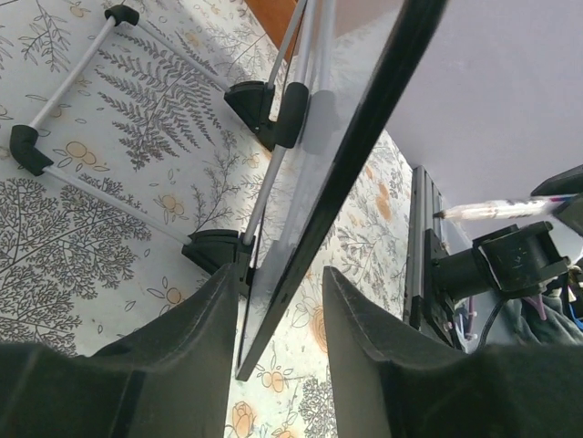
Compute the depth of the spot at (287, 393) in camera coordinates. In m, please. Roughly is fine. It's roughly 0.26 m from the lens.
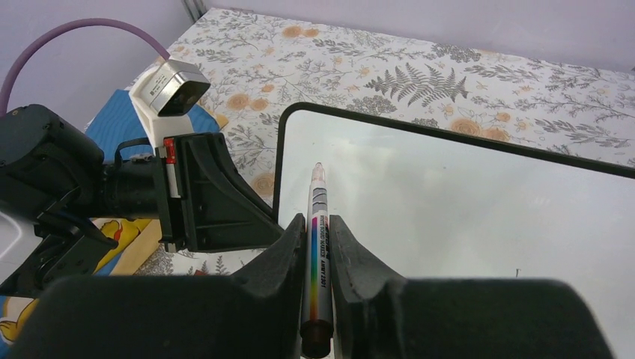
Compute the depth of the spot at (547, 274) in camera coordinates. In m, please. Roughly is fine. It's roughly 0.22 m from the lens.
